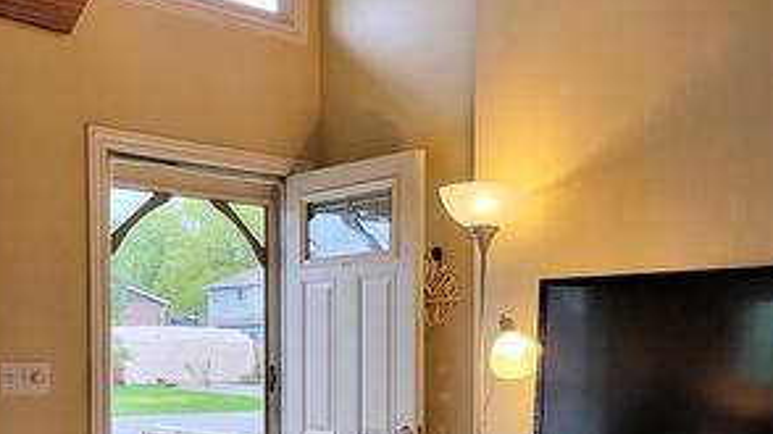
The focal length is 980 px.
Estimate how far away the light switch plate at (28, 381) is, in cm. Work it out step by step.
Opposite edges: (0, 379), (52, 379)
True span: about 19.3 cm
Apparent span = 52 - 0 = 52 px
Distance = focal length * true span / apparent span = 980 * 19.3 / 52 = 363.7 cm
